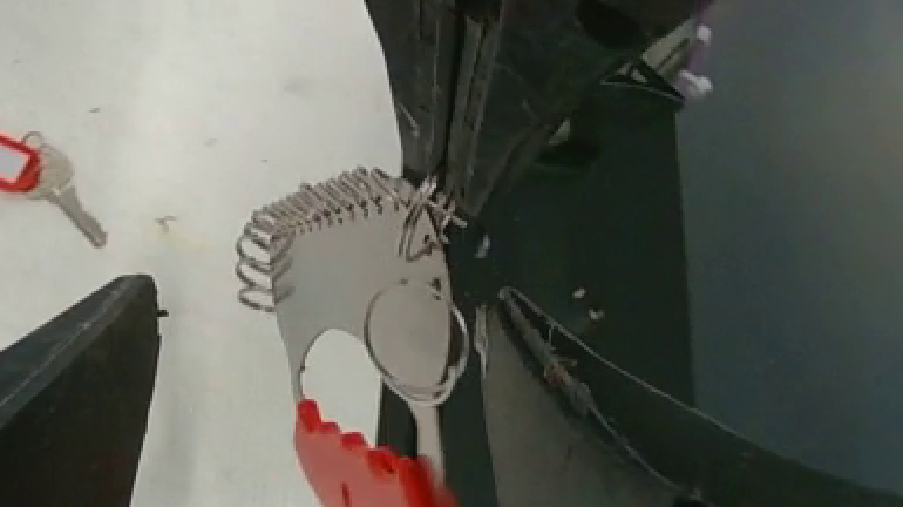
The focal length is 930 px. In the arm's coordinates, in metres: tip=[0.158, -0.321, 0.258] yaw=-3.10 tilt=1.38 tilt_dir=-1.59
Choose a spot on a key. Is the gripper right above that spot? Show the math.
Key: at (1, 156)
Where the gripper would land: (316, 304)
Gap right in the image ≈ -0.080 m
Gap up in the image ≈ 0.139 m
Image right, in the arm's axes = (cos(yaw), sin(yaw)) = (cos(-3.10), sin(-3.10)) = (-0.999, -0.042)
Image up, in the arm's axes = (-sin(yaw), cos(yaw)) = (0.042, -0.999)
Move = gap right × image right + gap up × image up = -0.080 × (-0.999, -0.042) + 0.139 × (0.042, -0.999) = (0.086, -0.136) m
Goal = tip + move = (0.158, -0.321) + (0.086, -0.136) = (0.244, -0.457) m
Distance to move = √(0.086² + (-0.136)²) = 0.161 m
Lined up (within 0.02 m)? 0.161 ≥ 0.02, so no
